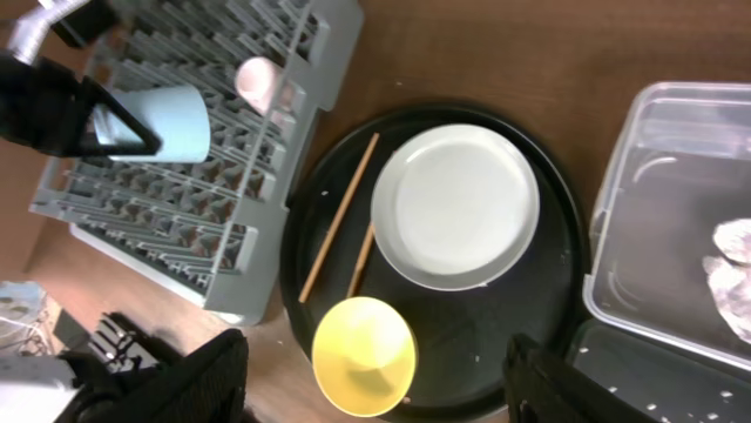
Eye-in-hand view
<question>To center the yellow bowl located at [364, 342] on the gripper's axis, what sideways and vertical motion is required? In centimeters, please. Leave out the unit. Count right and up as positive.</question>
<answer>-1.1, -25.4</answer>
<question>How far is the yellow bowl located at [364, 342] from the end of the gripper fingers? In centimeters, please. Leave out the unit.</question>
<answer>36.9</answer>
